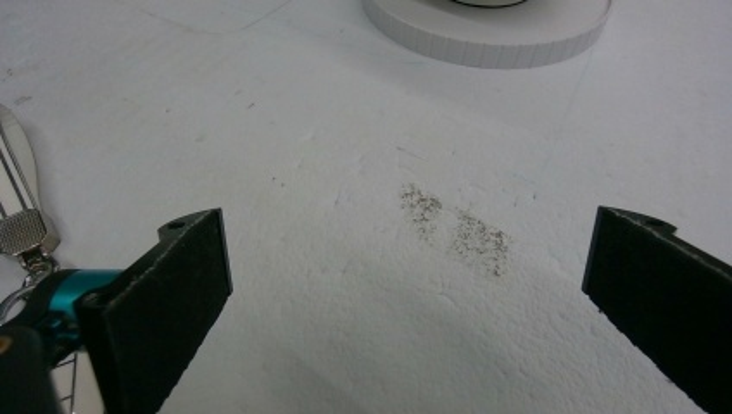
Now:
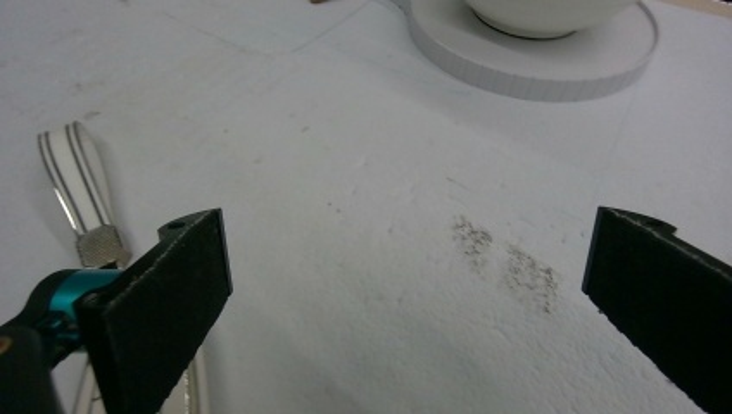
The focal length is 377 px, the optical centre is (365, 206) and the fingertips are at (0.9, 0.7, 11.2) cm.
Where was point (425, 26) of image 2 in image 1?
[380, 1]
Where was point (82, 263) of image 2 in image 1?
[1, 248]
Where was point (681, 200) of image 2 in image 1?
[633, 159]
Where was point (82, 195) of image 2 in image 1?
[1, 179]
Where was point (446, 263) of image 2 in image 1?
[393, 231]
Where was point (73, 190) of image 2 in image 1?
out of view
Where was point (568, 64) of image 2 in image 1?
[524, 29]
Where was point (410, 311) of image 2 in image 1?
[354, 281]
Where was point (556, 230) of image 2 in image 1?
[508, 193]
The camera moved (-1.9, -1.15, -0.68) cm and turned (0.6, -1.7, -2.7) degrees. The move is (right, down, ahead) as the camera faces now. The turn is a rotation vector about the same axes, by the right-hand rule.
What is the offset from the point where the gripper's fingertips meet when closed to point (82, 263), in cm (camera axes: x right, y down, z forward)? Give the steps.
Same point in image 1: (1, 248)
Lens distortion: small
Without the rotation = (1, 248) rotated by (-0.6, 1.7, 2.7) degrees = (20, 234)
Parallax in x = 20 - 82 = -62 px
Pixels from centre = 20 - 365 = -345 px
Depth = (focal length × move right - pixels from centre × move ahead) / parallax = (377 × (-1.9) - (-345) × (-0.68)) / (-62) = (-716.3 - 234.6) / (-62) = -950.9 / (-62) = 15.3 cm
Right of the camera ≈ -11.7 cm
Down from the camera ≈ 2.3 cm
Offset = (right, down, depth) - fingertips = (-11.7, 2.3, 15.3) - (0.9, 0.7, 11.2) = (-12.6, 1.6, 4.1) cm
Is that point where the fingertips would close? no
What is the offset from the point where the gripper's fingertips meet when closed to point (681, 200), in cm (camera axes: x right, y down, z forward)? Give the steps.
Same point in image 1: (633, 159)
Lens distortion: small
Without the rotation = (633, 159) rotated by (-0.6, 1.7, 2.7) degrees = (652, 175)
Parallax in x = 652 - 681 = -29 px
Pixels from centre = 652 - 365 = 287 px
Depth = (focal length × move right - pixels from centre × move ahead) / parallax = (377 × (-1.9) - 287 × (-0.68)) / (-29) = (-716.3 - (-195.16)) / (-29) = -521.14 / (-29) = 18.0 cm
Right of the camera = (x - centre x) × depth / focal length = (681 - 365) × 18.0 / 377 = 15.1 cm
Down from the camera = (y - centre y) × depth / focal length = (200 - 206) × 18.0 / 377 = -0.3 cm
Offset = (right, down, depth) - fingertips = (15.1, -0.3, 18.0) - (0.9, 0.7, 11.2) = (14.2, -1.0, 6.8) cm
Is that point where the fingertips would close? no
